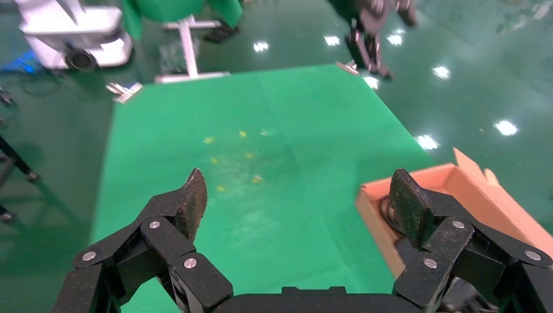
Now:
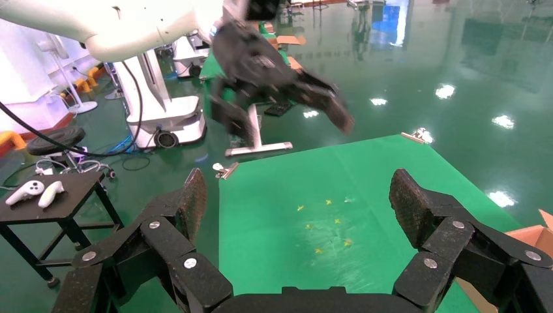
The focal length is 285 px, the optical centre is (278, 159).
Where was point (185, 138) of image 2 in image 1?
[105, 60]
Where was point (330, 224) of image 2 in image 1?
[240, 159]
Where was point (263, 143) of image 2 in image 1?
[200, 71]
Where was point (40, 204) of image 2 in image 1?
out of view
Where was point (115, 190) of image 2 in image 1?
[15, 118]
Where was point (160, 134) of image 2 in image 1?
[73, 53]
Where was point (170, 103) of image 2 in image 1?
[83, 14]
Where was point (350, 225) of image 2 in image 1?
[262, 161]
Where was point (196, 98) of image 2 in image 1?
[118, 10]
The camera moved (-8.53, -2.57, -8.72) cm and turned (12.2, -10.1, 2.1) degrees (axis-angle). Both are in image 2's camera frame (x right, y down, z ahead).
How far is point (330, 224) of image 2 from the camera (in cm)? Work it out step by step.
In image 1: (240, 159)
Lens distortion: small
Without the rotation = (240, 159) rotated by (-12.2, 10.1, -2.1) degrees = (292, 221)
Shift in x = 292 - 330 = -38 px
Pixels from centre = 292 - 278 = 14 px
Depth = (focal length · move right - pixels from centre · move ahead) / shift = (285 · (-8.53) - 14 · (-8.72)) / (-38) = (-2431.05 - (-122.08)) / (-38) = -2308.97 / (-38) = 60.8 cm
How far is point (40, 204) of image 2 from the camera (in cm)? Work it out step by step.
In image 1: out of view, so can't triangulate
Depth ≈ 111.5 cm
